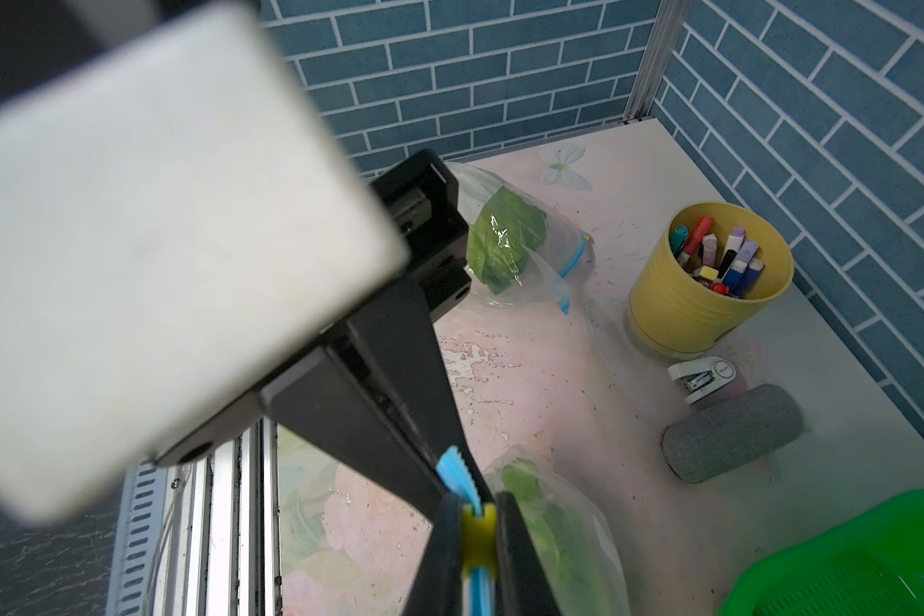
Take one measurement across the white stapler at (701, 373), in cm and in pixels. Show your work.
True span ≈ 5.6 cm
Edge pixels: (683, 384), (725, 360)
Span in pixels = √((725 - 683)² + (384 - 360)²) = 48 px
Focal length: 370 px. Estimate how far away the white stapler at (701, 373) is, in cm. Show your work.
Distance = focal length × true span / span in pixels = 370 × 5.6 / 48 = 43.2 cm
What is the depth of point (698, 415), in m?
0.41
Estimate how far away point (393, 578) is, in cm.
36.9
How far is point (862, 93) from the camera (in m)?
0.41
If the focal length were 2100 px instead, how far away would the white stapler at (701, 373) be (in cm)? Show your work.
Distance = focal length × true span / span in pixels = 2100 × 5.6 / 48 = 245.0 cm
